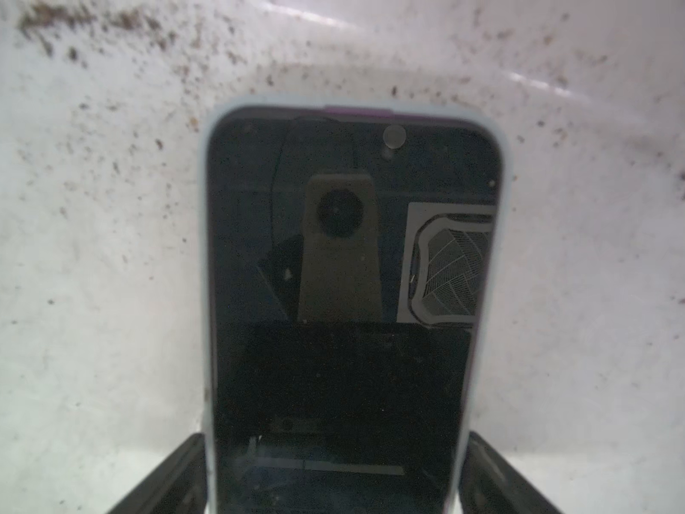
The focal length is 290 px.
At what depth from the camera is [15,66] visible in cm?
7.0

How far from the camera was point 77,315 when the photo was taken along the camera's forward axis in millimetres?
80

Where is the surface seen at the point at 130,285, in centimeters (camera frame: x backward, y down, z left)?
(-7.9, 0.7, 6.0)

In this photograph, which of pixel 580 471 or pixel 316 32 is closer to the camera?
pixel 316 32

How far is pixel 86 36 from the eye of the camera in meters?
0.069

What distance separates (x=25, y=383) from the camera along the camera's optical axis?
0.083 m

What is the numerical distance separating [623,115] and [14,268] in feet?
0.538

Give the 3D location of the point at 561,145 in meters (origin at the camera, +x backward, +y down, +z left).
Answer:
(-0.075, -0.026, -0.055)

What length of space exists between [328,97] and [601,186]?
0.073 metres

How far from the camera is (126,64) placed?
0.231 ft

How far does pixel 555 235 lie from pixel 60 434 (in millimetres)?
158

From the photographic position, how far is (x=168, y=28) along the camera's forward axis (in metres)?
0.070

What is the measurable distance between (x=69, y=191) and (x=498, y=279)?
11.8 centimetres

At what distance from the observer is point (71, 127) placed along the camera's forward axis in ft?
0.238

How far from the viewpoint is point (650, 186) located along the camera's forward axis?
77 mm

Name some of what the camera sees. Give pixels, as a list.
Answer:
- phone (343, 289)

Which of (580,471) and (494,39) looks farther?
(580,471)

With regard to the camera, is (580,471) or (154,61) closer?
(154,61)
